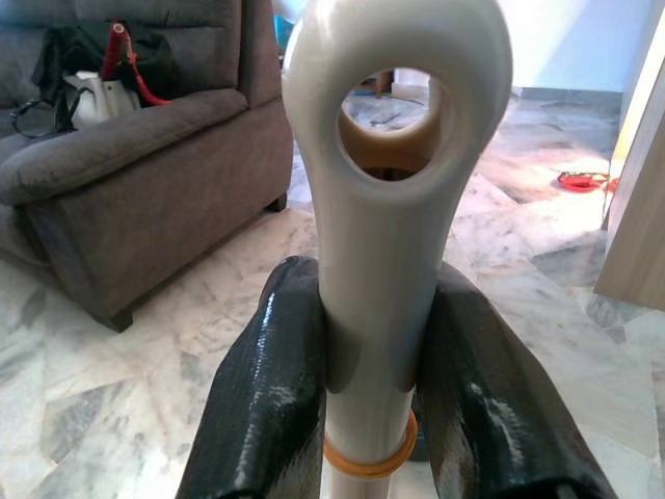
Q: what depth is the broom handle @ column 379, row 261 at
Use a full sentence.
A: The estimated depth of the broom handle @ column 379, row 261 from the camera is 6.4 cm.
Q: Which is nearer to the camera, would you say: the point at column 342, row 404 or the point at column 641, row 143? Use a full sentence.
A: Looking at the point at column 342, row 404 and the point at column 641, row 143, what sits nearer the lens is the point at column 342, row 404.
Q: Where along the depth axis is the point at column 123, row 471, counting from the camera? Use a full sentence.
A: The distance between the lens and the point at column 123, row 471 is 86.9 cm.
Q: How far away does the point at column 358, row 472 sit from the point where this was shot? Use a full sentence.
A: The point at column 358, row 472 sits 10.2 cm from the camera.
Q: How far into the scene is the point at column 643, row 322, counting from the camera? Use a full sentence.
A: The camera is separated from the point at column 643, row 322 by 109.6 cm.
